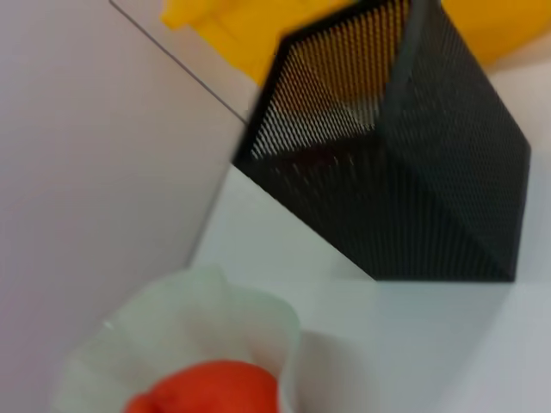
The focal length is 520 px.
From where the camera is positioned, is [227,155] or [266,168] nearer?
[266,168]

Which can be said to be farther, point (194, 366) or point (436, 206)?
point (194, 366)

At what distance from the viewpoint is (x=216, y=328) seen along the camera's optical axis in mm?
288

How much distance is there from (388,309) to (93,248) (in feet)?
0.651

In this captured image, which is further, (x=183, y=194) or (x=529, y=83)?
(x=183, y=194)

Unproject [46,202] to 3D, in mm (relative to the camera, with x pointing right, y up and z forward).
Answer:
(-139, 4, 330)

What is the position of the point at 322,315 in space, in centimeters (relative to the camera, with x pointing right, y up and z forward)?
(2.9, -5.8, 28.5)

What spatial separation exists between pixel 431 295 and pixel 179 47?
27.3 centimetres

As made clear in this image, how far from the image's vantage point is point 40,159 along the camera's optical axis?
1.081ft

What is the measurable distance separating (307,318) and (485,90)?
14.8 centimetres

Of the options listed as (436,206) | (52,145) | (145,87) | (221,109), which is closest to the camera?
(436,206)

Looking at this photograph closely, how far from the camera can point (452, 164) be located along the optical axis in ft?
0.633

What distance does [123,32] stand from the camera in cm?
37.6

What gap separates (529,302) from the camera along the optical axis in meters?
0.215

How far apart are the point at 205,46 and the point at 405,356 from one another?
0.968 feet

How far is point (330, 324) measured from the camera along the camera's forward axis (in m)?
0.278

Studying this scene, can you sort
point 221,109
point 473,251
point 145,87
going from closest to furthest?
point 473,251
point 145,87
point 221,109

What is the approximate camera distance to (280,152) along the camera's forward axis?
19.0cm

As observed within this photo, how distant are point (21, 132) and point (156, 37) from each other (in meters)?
0.127

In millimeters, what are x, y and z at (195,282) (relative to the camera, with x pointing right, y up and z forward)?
(-41, -41, 289)

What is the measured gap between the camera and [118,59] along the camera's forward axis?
1.218 ft

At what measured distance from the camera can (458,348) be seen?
225 mm
